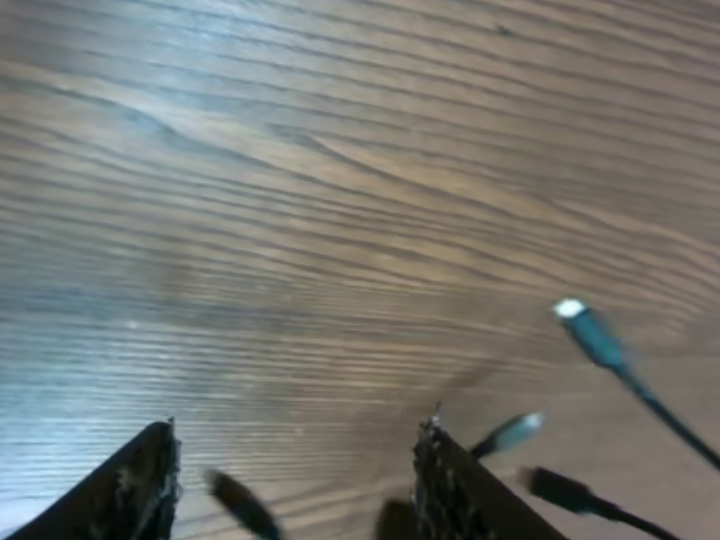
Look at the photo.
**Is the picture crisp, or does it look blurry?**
Rather blurry

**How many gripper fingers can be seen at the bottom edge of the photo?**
Two gripper fingers can be seen.

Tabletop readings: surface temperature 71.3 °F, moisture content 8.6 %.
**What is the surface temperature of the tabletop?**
71.3 °F

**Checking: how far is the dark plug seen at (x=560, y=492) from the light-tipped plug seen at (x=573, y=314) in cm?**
Looks like 13.9 centimeters.

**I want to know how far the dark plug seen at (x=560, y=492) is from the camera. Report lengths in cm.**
37.8 centimeters.

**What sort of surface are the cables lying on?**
They are lying on a brown surface with a wood grain pattern.

